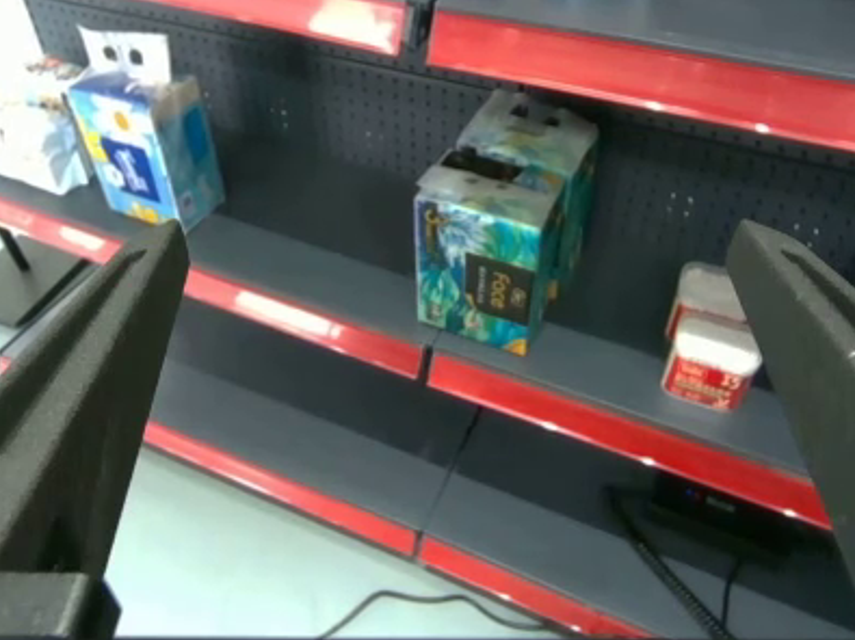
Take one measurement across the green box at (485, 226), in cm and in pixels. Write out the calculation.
Real size ≈ 20.0 cm
Edges: (463, 334), (499, 160)
Apparent size = √((499 - 463)² + (334 - 160)²) = 178 px
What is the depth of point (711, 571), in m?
0.973
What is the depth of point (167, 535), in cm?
115.1
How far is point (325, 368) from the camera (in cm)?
123.5
